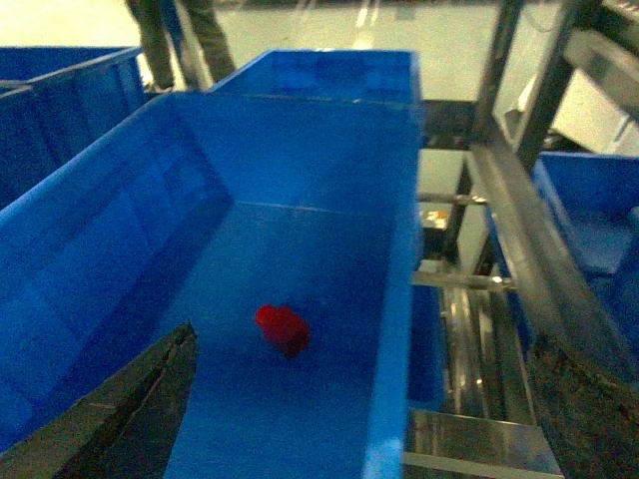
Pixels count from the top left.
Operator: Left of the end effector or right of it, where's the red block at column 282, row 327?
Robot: left
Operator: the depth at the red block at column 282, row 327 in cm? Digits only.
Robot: 39.2
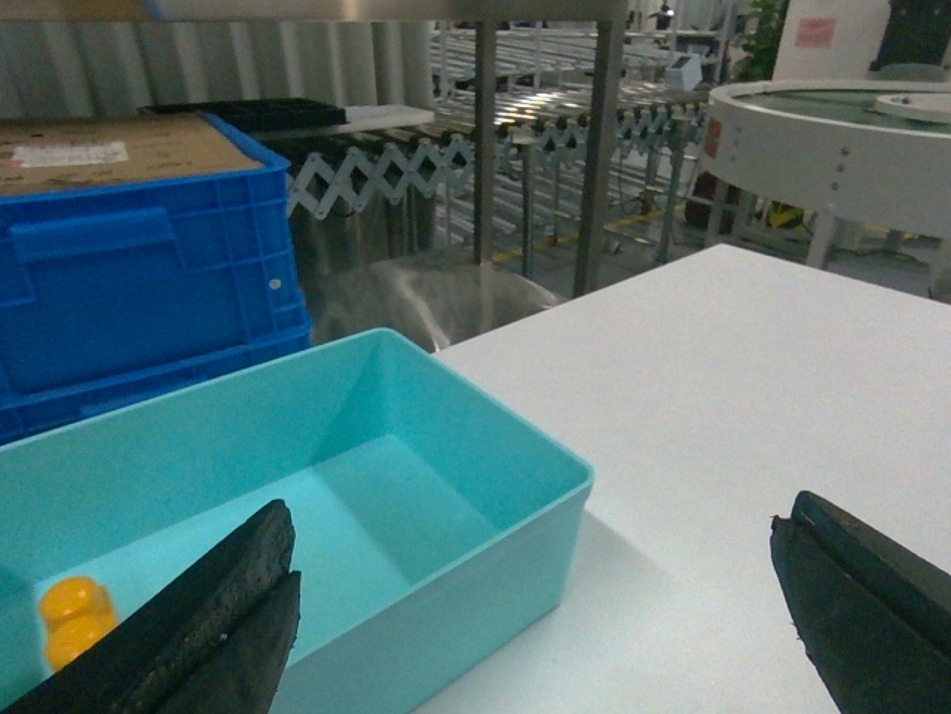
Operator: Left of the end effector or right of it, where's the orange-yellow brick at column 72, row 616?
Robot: left
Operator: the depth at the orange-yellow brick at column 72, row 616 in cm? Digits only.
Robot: 31.4
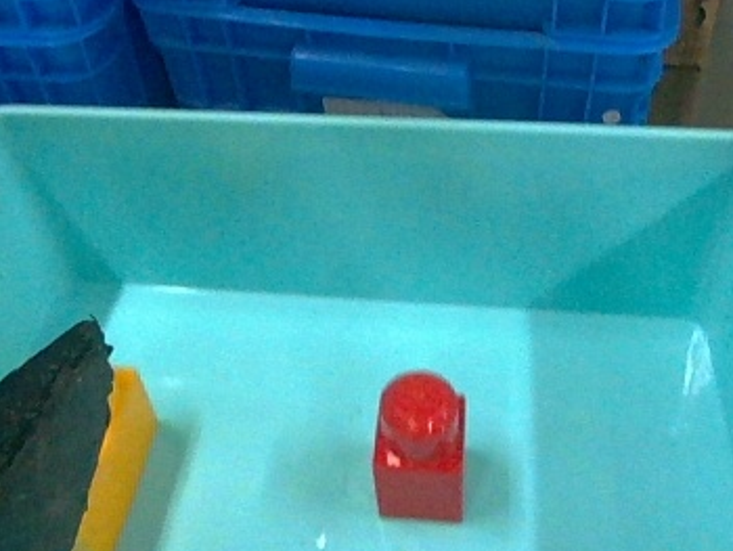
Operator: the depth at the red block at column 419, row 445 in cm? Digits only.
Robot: 27.6
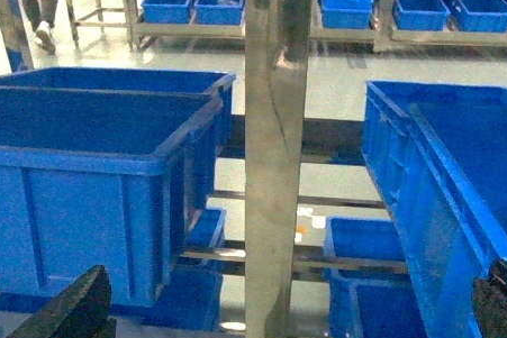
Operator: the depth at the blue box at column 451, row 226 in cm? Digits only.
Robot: 42.2
